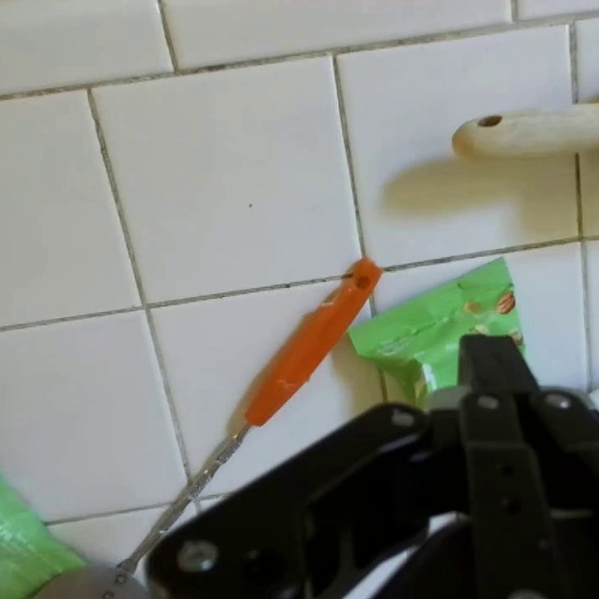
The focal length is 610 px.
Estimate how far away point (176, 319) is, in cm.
30.6
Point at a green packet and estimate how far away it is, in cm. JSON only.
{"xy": [406, 339], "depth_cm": 29.7}
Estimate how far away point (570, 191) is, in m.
0.299
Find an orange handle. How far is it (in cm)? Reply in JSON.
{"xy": [321, 331], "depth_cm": 29.8}
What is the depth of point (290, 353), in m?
0.304
